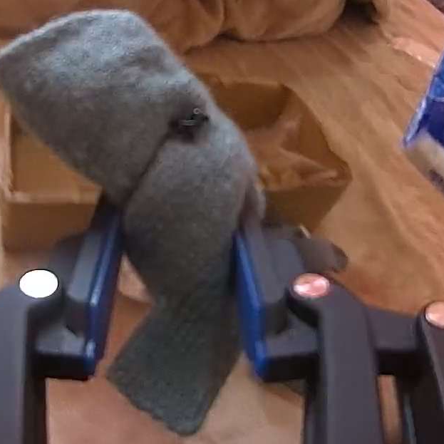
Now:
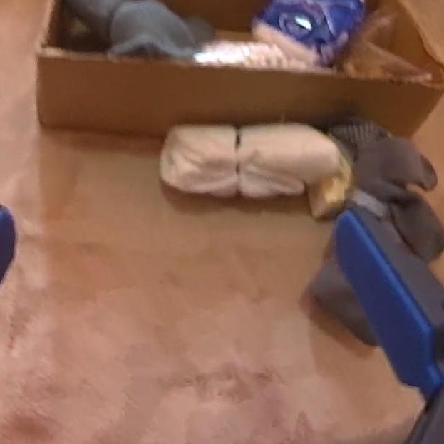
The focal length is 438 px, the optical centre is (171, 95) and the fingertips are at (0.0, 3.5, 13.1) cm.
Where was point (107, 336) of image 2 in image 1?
[99, 424]
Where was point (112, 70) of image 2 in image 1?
[74, 208]
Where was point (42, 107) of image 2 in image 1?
[6, 237]
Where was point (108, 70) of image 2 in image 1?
[71, 209]
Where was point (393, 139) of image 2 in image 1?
[308, 236]
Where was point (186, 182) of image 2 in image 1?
[143, 293]
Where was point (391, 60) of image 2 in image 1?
[299, 160]
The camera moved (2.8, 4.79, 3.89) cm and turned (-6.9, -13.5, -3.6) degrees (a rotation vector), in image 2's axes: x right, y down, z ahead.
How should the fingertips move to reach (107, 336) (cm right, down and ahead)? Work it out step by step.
Same point in image 1: (99, 424)
Lens distortion: too large to triangulate
Estimated depth ≈ 18.6 cm
Right of the camera ≈ -3.1 cm
Down from the camera ≈ 11.6 cm
Offset = (right, down, depth) − fingertips = (-3.1, 11.6, 18.6) − (0.0, 3.5, 13.1) = (-3.1, 8.1, 5.5) cm
Between the fingers? no
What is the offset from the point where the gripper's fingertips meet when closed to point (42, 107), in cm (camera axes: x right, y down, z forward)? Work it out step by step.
Same point in image 1: (6, 237)
Lens distortion: too large to triangulate
Estimated depth ≈ 24.2 cm
Right of the camera ≈ -7.3 cm
Down from the camera ≈ 0.7 cm
Offset = (right, down, depth) − fingertips = (-7.3, 0.7, 24.2) − (0.0, 3.5, 13.1) = (-7.3, -2.8, 11.1) cm
Between the fingers? no
